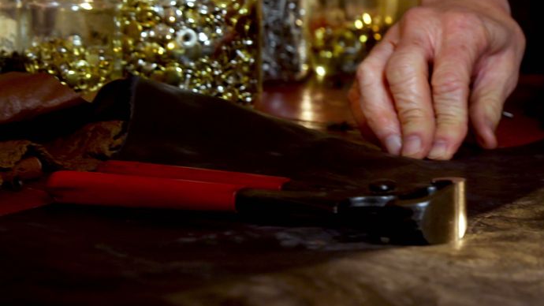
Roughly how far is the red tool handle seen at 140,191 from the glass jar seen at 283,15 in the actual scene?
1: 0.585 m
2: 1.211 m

1

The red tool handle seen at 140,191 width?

0.017 m

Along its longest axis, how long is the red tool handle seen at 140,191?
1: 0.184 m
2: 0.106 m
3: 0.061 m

2

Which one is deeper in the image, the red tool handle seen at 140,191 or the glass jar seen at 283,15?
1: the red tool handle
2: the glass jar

2

